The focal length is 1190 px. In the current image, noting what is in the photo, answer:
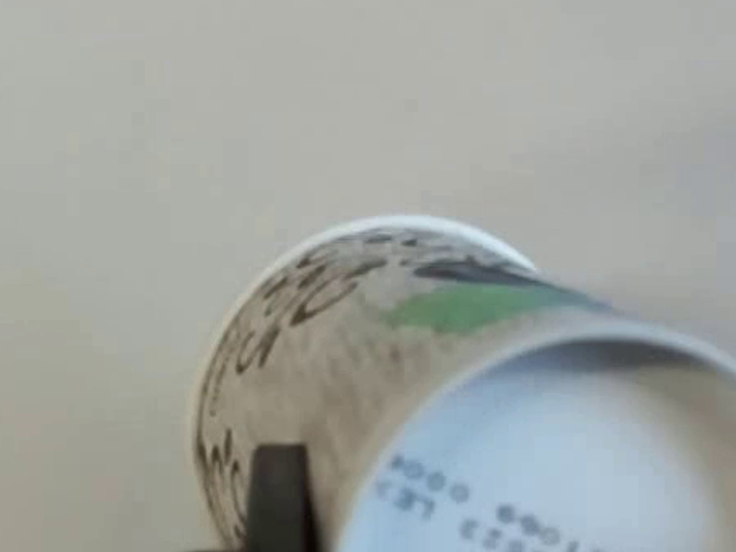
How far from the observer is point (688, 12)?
0.959 ft

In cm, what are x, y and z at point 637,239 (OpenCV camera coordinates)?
(6.8, -0.9, 30.7)

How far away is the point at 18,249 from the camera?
1.131 ft

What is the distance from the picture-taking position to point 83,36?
1.070 ft

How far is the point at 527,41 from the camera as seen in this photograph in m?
0.301

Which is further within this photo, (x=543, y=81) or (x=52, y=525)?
(x=52, y=525)

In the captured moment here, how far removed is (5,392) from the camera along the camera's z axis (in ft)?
1.171

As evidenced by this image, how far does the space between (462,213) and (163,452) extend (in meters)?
0.115

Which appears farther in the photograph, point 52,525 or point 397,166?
point 52,525

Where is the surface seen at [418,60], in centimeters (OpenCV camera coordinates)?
(1.2, -5.4, 30.8)

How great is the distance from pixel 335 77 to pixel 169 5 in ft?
0.158

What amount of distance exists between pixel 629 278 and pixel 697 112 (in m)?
0.044

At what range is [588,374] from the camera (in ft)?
0.491

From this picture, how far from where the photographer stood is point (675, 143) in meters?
0.300

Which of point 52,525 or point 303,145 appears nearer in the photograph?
point 303,145

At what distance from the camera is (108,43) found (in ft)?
1.066

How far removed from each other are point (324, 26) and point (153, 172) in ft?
0.204

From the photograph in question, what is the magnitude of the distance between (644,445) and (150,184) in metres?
0.211

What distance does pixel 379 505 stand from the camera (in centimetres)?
14.4

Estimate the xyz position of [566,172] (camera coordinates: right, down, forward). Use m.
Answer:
(0.050, -0.025, 0.307)

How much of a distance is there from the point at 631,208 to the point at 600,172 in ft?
0.039
